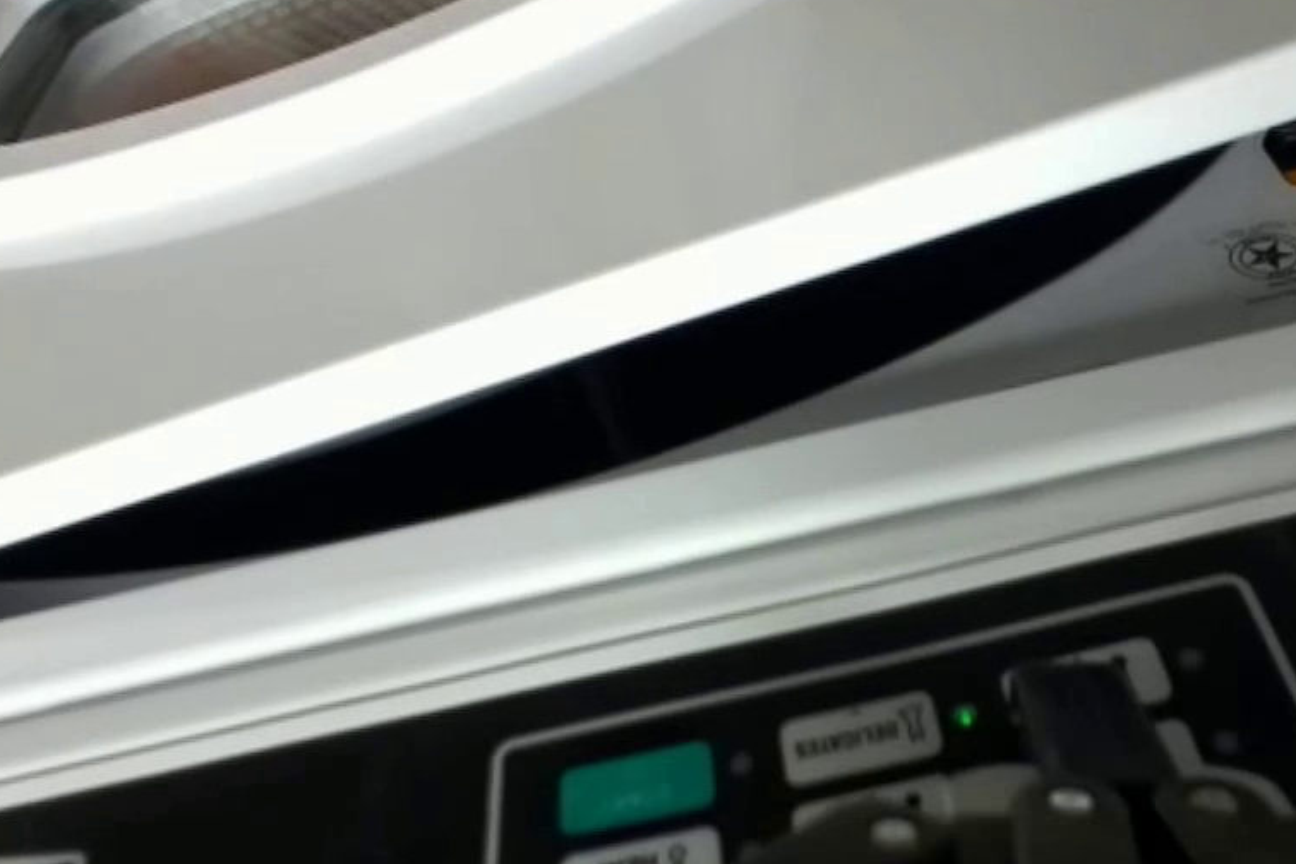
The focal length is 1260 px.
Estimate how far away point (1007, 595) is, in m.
0.205
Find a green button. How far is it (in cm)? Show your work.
Position in the image: (647, 787)
Endpoints: (559, 805), (713, 773)
Span in pixels = √((713 - 559)² + (805 - 773)²) = 157 px
True span ≈ 2.4 cm
Distance = focal length · true span / span in pixels = 1260 · 2.4 / 157 = 19.3 cm
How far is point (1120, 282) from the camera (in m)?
0.286
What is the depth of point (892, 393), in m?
0.271
